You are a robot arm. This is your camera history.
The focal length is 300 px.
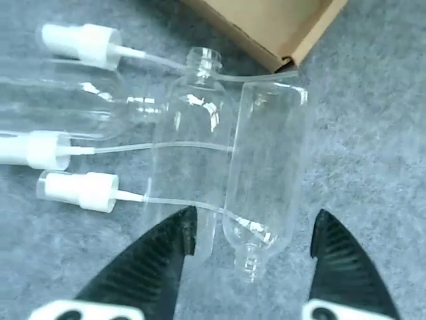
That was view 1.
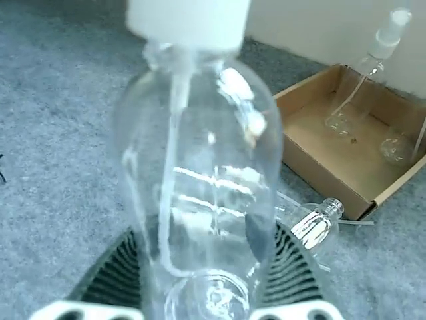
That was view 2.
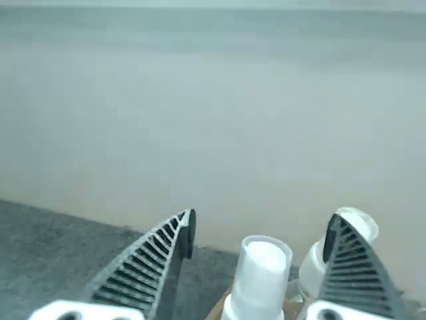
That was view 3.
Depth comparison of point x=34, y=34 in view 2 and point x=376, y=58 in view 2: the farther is point x=34, y=34 in view 2.
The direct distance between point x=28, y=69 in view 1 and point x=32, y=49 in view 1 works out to 1.2 cm.
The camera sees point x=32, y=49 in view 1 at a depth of 18.5 cm.
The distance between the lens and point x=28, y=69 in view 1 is 18.6 cm.
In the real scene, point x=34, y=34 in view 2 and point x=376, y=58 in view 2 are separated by 50.2 cm, point to point.
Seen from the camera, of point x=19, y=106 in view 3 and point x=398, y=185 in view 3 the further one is point x=19, y=106 in view 3.
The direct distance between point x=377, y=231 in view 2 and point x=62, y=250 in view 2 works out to 28.2 cm.
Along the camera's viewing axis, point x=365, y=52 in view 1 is 18.7 cm out.
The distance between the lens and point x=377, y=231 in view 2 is 28.0 cm.
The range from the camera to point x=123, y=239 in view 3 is 35.1 cm.
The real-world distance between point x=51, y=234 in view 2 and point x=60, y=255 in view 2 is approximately 2.4 cm.
